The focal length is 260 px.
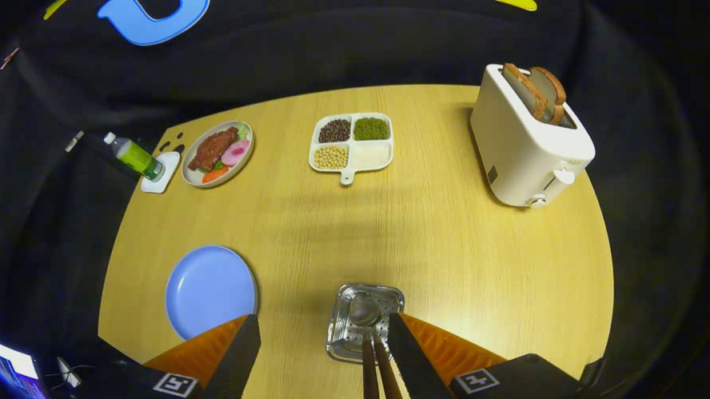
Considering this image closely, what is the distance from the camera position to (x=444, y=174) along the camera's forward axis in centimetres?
43.1

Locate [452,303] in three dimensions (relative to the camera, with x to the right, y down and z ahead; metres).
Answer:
(0.139, 0.159, 0.317)

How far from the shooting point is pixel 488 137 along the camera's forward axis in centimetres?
36.8

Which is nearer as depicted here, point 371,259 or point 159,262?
point 371,259

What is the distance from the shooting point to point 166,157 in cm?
62.7

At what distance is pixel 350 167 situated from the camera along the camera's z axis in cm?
46.0

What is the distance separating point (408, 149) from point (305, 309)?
36.5 centimetres

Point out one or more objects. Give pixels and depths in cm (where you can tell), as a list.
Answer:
- blue plate [209, 291]: 38.3 cm
- green bottle [132, 155]: 48.6 cm
- four-part divided tray [353, 143]: 49.1 cm
- oval dish [219, 153]: 55.0 cm
- white toaster [527, 143]: 25.0 cm
- wire cutlery holder [364, 320]

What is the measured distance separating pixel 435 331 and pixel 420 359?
0.088ft

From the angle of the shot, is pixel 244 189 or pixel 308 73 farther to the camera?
pixel 308 73

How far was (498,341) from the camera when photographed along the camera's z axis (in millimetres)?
272

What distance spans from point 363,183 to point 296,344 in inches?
12.58

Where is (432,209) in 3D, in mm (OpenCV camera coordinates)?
(122, 17, 401)

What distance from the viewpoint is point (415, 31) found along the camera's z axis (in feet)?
1.62

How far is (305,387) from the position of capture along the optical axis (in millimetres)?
283

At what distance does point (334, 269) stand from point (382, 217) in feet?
0.39

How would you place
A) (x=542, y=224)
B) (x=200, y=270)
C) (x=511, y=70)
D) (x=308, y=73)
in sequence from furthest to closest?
(x=308, y=73)
(x=200, y=270)
(x=542, y=224)
(x=511, y=70)

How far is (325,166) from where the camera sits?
475mm
